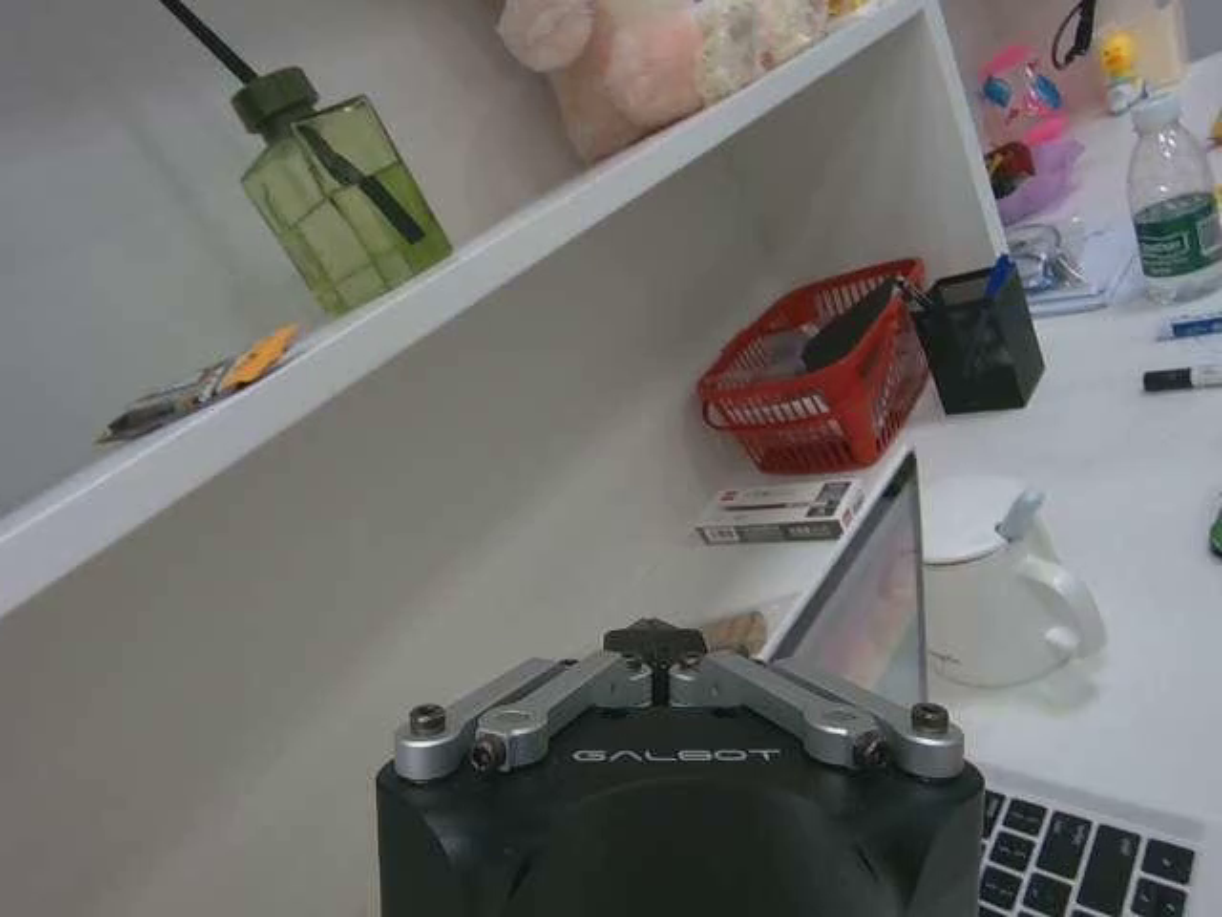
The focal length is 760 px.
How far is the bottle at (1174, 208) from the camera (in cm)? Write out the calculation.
Actual span ≈ 17.8 cm
Opposite edges: (1154, 95), (1191, 296)
Span in pixels = √((1191 - 1154)² + (296 - 95)²) = 204 px
Depth = focal length · actual span / span in pixels = 760 · 17.8 / 204 = 66.3 cm
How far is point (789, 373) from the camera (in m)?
0.787
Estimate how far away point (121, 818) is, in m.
0.425
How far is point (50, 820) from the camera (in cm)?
40.3
